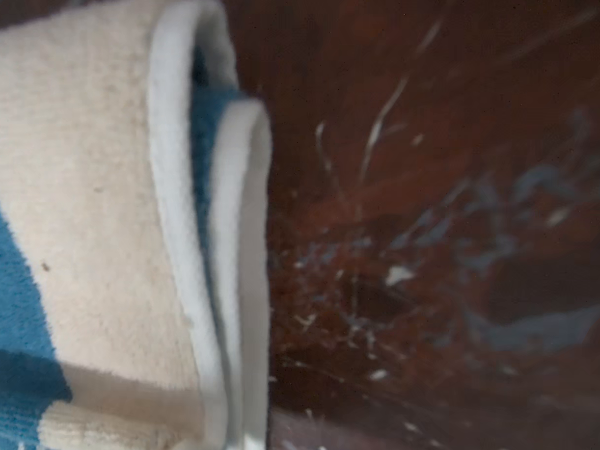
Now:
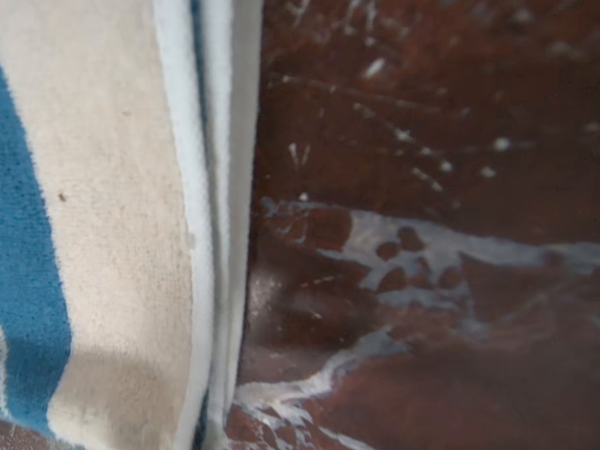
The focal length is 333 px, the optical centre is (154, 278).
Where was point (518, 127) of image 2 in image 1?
[517, 446]
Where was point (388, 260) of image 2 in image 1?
out of view
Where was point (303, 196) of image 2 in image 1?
[322, 448]
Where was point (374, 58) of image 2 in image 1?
[377, 368]
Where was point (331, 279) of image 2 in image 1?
out of view
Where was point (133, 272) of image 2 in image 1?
moved
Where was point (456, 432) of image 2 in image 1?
out of view
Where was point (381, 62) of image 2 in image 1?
[383, 372]
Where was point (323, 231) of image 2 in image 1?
out of view
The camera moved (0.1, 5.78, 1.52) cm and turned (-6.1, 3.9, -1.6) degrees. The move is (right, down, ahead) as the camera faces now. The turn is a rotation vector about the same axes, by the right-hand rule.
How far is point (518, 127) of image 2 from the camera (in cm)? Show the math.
Same point in image 1: (517, 446)
Lens distortion: small, but non-square pixels can throw off triangulation
Depth: about 6.8 cm
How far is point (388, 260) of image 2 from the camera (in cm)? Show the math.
Same point in image 1: out of view, so can't triangulate
Depth: about 8.8 cm
